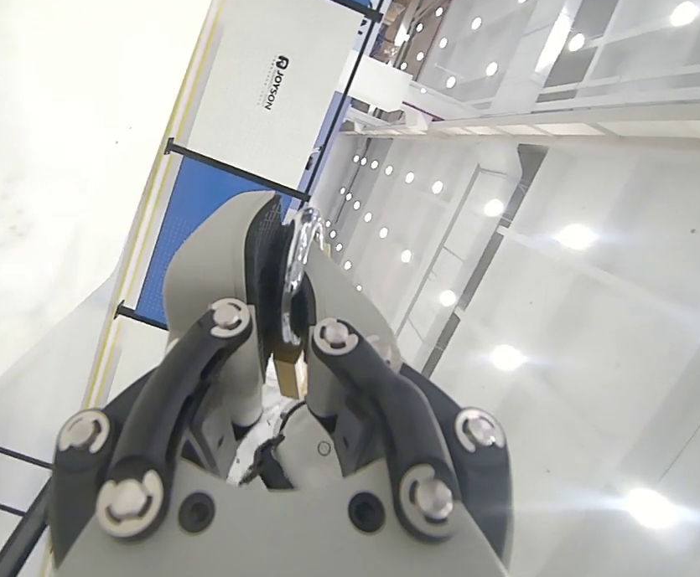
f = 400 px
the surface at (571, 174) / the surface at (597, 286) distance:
8.5 feet.
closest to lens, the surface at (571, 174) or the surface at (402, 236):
The surface at (571, 174).
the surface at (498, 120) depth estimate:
31.6 feet.
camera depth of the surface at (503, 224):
34.1 feet.
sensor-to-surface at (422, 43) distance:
41.3 feet.
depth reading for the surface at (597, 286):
28.0 feet.
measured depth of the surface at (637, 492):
24.5 feet.
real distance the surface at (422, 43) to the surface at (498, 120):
16.8 feet.
